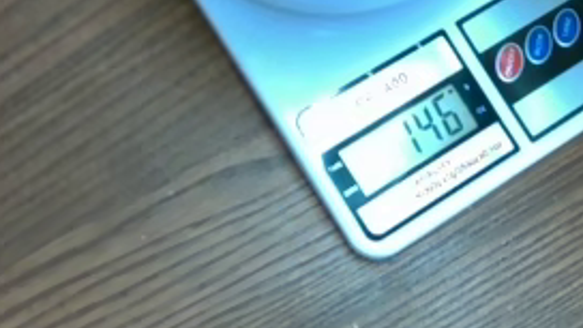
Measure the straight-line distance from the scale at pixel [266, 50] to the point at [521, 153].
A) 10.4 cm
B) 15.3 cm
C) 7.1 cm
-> A) 10.4 cm
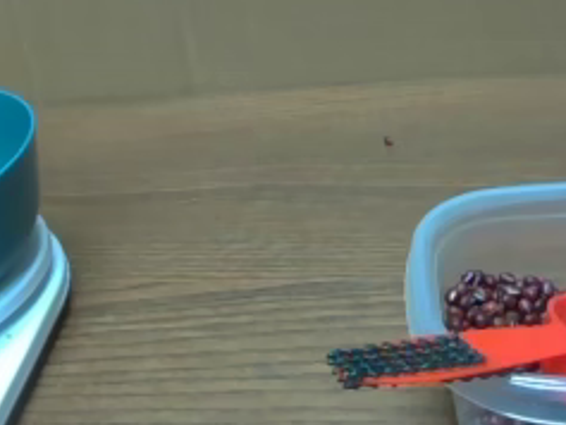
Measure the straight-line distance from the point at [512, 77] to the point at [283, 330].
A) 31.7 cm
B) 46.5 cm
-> A) 31.7 cm
